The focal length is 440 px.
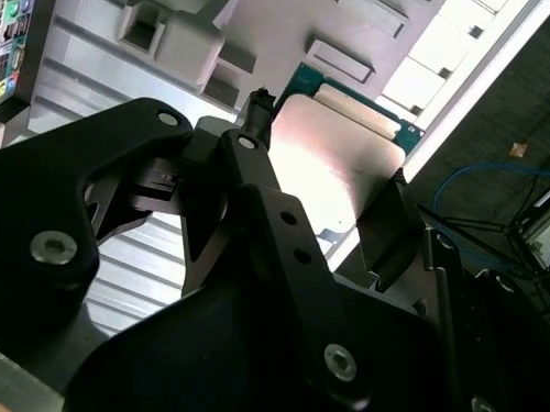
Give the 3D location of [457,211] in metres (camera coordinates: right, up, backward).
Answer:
(0.611, -0.018, -1.450)

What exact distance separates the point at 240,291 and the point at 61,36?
1.189ft

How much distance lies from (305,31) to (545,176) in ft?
4.278

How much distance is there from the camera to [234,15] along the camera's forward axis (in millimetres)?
338

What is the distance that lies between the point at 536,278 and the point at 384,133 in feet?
4.071

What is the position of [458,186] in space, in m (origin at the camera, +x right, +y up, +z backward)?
(0.592, 0.064, -1.393)

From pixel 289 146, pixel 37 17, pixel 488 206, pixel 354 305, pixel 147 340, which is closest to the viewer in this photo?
pixel 147 340

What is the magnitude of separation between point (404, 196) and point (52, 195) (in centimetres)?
11.2

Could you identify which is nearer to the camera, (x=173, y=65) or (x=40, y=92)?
(x=173, y=65)

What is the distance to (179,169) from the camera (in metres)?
0.110

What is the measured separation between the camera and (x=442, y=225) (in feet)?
4.859

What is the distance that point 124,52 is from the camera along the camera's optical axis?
1.200ft

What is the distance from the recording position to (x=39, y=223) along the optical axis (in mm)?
69

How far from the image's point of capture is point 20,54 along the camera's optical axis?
34.1 centimetres

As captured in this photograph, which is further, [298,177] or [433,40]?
[433,40]

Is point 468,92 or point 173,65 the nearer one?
point 173,65

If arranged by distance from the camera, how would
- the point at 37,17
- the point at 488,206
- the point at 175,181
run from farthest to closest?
the point at 488,206 > the point at 37,17 > the point at 175,181

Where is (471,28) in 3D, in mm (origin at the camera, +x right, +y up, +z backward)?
(160, 145, -342)

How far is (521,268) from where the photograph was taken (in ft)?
4.137

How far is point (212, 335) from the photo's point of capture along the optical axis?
72 mm

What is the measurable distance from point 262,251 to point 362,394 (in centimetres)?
3.2

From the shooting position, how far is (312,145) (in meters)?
0.155

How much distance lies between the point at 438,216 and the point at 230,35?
4.135 feet
